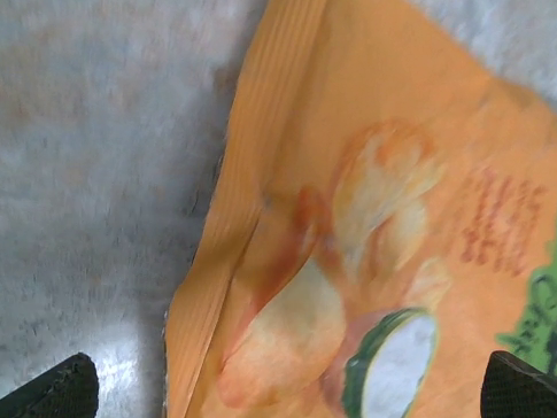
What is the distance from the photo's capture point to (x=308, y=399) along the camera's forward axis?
0.415 feet

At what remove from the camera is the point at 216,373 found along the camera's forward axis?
0.12m

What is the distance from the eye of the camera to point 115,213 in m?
0.11

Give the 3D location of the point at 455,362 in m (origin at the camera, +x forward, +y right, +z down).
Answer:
(0.132, 0.053, 0.046)

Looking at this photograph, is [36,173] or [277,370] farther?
[277,370]

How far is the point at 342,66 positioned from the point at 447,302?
0.07 meters

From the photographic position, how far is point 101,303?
112mm

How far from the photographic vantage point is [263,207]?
11.7cm

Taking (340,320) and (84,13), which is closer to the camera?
(84,13)

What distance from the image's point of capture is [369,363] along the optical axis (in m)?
0.13

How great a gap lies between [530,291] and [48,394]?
0.431 ft

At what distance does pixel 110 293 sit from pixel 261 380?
1.85 inches

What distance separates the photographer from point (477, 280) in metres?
0.13

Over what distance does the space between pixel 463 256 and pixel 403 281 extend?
0.74 inches

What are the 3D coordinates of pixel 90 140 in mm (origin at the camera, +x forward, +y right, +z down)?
(107, -44, -16)

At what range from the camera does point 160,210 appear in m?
0.12

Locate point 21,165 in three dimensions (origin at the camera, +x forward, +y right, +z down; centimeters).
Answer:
(10.0, -5.7, -0.9)

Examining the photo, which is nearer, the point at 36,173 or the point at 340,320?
the point at 36,173

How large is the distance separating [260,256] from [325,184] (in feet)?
0.08

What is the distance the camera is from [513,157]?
0.13 meters
